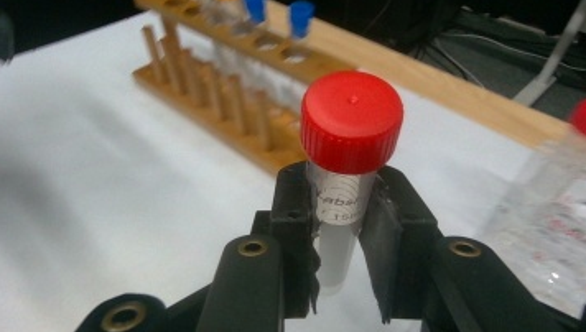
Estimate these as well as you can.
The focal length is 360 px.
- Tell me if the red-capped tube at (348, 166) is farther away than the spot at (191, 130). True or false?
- false
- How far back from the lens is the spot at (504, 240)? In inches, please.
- 9.8 inches, roughly.
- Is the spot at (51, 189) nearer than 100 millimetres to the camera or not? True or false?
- false
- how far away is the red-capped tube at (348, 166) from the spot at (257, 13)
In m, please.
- Best guess: 0.234 metres.
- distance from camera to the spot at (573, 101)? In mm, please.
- Approximately 1390 millimetres.
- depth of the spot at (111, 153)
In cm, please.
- Roughly 32.2 centimetres from the viewpoint.
